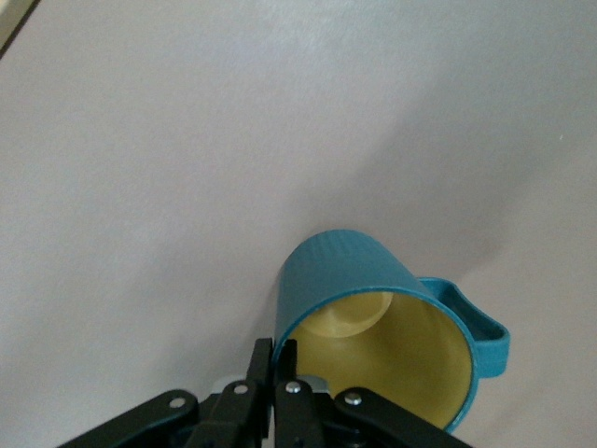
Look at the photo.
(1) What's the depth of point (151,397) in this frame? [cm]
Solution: 24.7 cm
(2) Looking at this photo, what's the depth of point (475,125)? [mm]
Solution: 218 mm
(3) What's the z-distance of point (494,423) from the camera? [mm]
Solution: 266 mm
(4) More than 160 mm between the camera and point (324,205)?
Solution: yes
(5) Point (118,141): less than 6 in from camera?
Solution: no
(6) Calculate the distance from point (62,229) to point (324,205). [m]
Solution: 0.161 m
